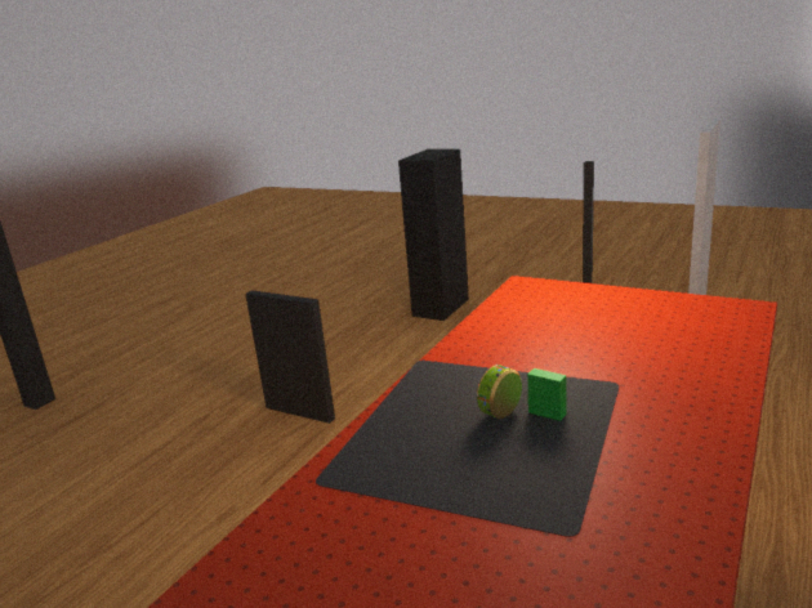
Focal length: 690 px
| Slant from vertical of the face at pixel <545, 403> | 0 degrees |
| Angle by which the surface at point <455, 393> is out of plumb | 90 degrees |
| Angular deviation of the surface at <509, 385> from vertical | 0 degrees |
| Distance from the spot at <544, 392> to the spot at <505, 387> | 6cm |
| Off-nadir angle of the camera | 68 degrees |
